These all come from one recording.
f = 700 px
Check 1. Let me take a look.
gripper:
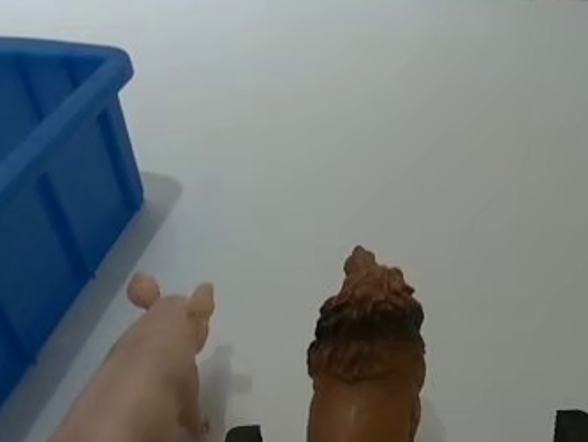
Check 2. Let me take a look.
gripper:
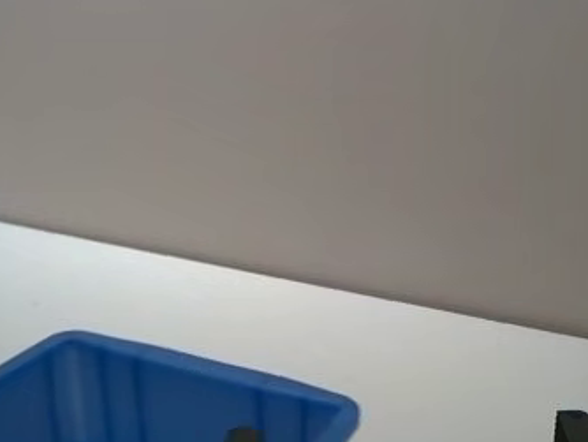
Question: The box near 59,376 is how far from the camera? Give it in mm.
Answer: Approximately 388 mm.

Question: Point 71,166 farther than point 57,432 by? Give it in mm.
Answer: Approximately 315 mm.

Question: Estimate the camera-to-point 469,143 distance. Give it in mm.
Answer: Approximately 538 mm.

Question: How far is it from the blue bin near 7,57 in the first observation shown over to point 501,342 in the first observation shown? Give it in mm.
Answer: Approximately 244 mm.

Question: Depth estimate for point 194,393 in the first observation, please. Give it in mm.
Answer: Approximately 222 mm.

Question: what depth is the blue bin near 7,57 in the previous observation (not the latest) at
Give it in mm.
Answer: Approximately 324 mm.

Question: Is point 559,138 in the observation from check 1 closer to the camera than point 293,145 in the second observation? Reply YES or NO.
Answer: YES.

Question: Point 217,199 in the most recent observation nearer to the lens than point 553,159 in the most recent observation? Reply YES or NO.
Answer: NO.

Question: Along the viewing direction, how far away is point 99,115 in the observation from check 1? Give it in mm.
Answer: Approximately 303 mm.

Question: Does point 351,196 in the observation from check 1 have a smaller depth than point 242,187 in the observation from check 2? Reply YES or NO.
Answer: YES.

